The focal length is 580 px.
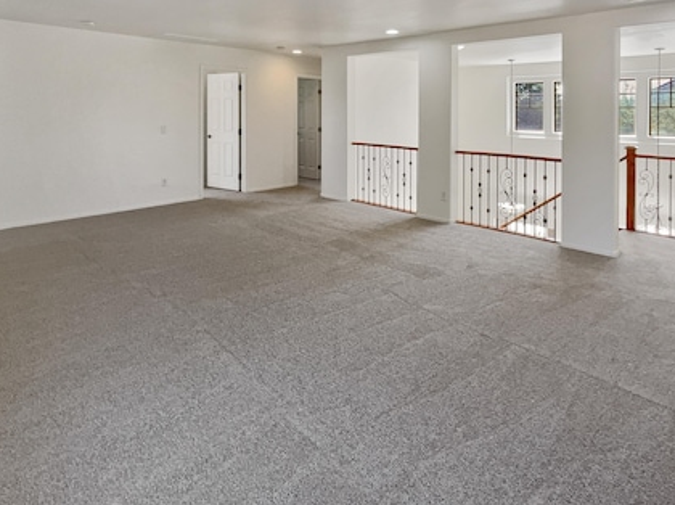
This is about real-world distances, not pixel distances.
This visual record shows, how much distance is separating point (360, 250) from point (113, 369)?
3318 mm

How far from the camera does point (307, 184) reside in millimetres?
11263

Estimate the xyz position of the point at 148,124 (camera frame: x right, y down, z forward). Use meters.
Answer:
(-2.80, -1.89, 8.54)

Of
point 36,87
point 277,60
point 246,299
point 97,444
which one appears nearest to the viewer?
point 97,444

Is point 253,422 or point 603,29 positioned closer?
point 253,422

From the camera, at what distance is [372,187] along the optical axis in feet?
32.7

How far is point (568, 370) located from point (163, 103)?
7.25 m

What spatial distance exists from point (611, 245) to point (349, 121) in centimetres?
450

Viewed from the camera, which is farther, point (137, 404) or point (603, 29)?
point (603, 29)

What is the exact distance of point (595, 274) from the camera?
17.7 ft

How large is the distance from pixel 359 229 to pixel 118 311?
11.8ft

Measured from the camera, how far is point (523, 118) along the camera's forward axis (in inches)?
487

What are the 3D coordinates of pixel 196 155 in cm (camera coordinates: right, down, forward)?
(-227, -156, 929)

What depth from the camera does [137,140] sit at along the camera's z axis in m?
8.44

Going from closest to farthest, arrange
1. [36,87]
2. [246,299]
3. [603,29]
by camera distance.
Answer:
1. [246,299]
2. [603,29]
3. [36,87]

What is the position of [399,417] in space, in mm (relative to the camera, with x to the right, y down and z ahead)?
(291, 780, 2761)

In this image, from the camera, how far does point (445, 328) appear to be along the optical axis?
12.9 ft

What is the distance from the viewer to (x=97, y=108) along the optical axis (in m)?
7.88

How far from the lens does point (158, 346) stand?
3.58 m

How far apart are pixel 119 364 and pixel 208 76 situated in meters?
8.54

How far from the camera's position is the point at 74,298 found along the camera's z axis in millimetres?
4470

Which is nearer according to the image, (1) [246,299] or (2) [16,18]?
(1) [246,299]

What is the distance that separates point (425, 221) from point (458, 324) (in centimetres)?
396
